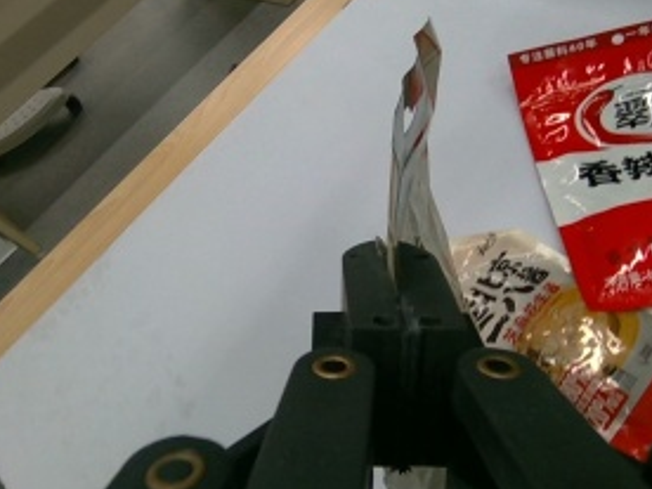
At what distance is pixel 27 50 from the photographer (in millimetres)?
1258

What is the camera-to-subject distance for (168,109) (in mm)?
1632

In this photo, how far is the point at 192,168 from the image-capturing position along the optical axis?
48.1 cm

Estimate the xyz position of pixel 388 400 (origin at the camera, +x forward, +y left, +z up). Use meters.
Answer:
(0.082, -0.010, -0.025)

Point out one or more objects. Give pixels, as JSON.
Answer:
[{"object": "pouch", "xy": [409, 194]}]

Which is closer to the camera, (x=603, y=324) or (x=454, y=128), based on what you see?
(x=603, y=324)

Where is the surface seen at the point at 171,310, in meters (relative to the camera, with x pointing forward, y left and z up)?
(0.395, 0.119, -0.051)

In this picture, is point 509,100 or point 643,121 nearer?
point 643,121

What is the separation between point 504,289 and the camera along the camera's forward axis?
0.31 metres

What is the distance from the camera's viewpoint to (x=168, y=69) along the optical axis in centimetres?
175.8

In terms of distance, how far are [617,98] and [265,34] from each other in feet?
4.95

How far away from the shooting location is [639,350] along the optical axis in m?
0.26

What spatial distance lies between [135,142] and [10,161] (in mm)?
522

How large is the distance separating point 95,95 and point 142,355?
1.70m

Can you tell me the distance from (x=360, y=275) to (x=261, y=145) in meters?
0.38

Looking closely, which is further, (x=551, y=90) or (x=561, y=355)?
(x=551, y=90)

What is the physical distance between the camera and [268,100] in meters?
0.50

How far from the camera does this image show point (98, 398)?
372 mm
